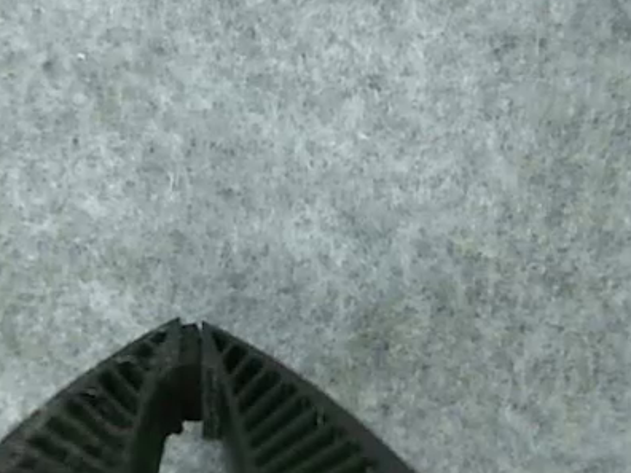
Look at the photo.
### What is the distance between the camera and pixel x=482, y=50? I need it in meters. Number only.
0.146

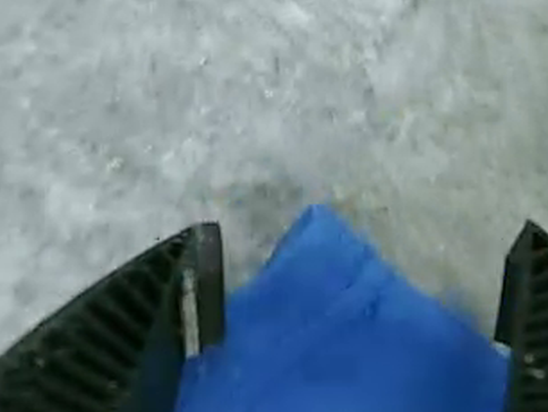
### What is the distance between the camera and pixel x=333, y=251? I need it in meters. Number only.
0.135

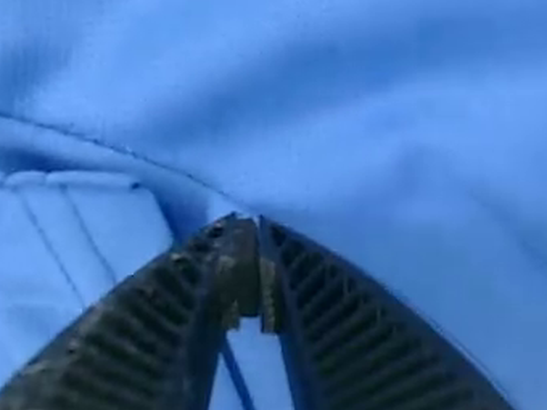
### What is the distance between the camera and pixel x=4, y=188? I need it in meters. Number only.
0.127

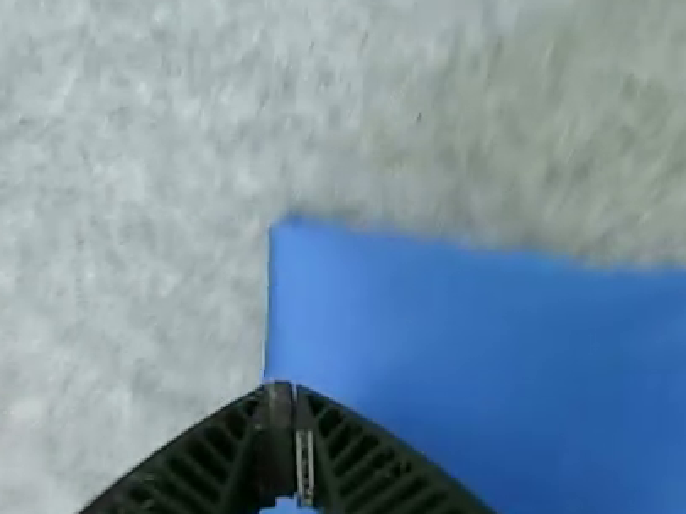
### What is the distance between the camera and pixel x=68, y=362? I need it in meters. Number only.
0.186

